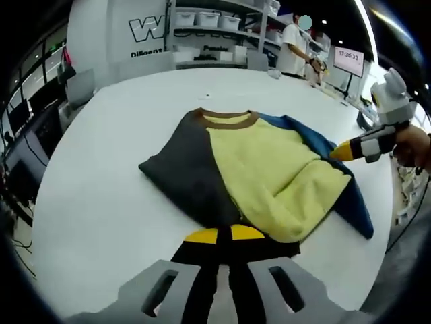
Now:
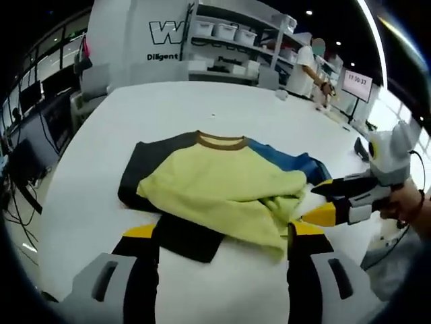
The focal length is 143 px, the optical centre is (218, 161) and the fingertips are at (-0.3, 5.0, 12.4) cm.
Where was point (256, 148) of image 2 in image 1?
[271, 121]
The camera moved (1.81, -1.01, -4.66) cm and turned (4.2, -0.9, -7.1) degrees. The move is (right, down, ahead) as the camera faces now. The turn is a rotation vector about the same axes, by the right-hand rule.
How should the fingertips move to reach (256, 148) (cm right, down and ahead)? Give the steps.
Match in image 1: (271, 121)
Lens distortion: too large to triangulate
Estimated depth ~ 33.6 cm
Right of the camera = (x - centre x) * depth / focal length = (256 - 218) * 33.6 / 143 = 8.9 cm
Down from the camera = (y - centre y) * depth / focal length = (148 - 161) * 33.6 / 143 = -3.1 cm
From the fingertips = (right, down, depth) - fingertips = (8.9, -3.1, 33.6) - (-0.3, 5.0, 12.4) = (9.2, -8.1, 21.2) cm
Between the fingers? no
